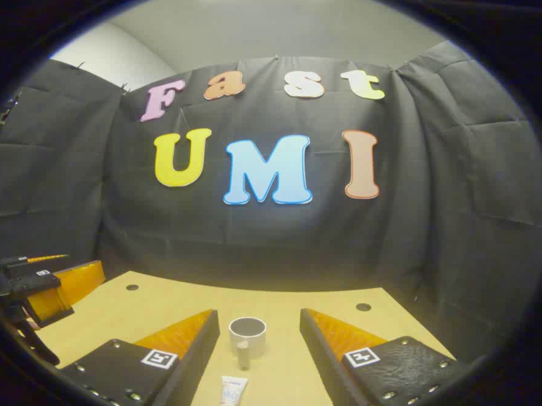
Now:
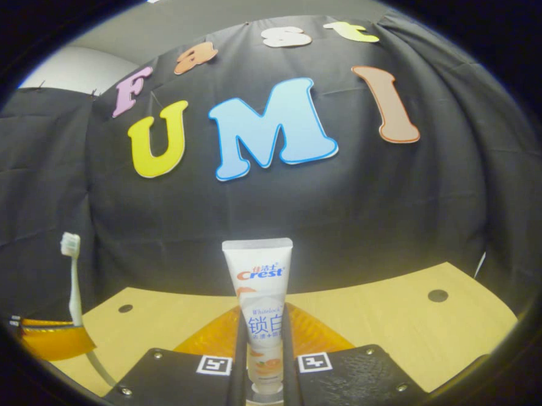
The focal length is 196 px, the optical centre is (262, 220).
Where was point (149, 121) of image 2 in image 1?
[175, 137]
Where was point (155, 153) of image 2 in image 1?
[176, 167]
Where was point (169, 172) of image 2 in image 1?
[186, 186]
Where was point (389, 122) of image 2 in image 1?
[355, 182]
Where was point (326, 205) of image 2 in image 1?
[296, 234]
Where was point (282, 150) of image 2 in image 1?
[274, 192]
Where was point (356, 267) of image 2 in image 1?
[308, 280]
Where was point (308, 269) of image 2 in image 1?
[277, 276]
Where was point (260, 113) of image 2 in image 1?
[265, 159]
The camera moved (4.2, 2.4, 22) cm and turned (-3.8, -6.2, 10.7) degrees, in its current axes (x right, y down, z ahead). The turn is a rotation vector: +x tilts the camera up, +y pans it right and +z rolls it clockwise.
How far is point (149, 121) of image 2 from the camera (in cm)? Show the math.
Match in image 1: (175, 137)
Lens distortion: too large to triangulate
Estimated depth ≈ 58.6 cm
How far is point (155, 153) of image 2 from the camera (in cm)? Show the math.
Match in image 1: (176, 167)
Lens distortion: too large to triangulate
Estimated depth ≈ 59.3 cm
